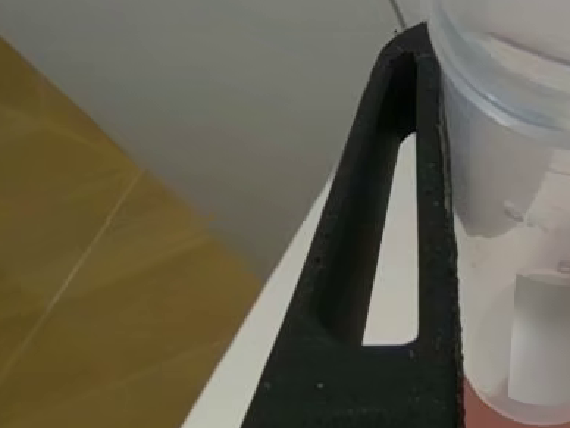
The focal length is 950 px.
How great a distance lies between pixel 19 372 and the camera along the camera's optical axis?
4.497 ft

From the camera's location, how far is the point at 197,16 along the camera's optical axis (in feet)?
1.703

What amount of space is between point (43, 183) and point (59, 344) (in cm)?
26.8

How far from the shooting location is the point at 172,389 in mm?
1258

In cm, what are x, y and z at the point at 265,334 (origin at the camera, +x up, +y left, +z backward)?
(-4.2, 0.5, -35.7)

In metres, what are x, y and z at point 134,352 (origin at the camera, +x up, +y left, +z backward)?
(-0.171, 0.182, -1.307)

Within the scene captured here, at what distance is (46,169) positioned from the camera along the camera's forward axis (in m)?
1.519

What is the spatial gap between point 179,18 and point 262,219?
387mm

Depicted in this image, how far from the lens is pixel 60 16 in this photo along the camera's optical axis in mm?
648

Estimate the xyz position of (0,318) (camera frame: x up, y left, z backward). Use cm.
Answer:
(-13.5, 37.5, -142.8)

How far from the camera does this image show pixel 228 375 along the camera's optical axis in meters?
0.357

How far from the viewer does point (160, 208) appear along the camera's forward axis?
4.571 feet

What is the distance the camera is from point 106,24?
2.000ft

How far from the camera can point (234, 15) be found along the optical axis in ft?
1.598
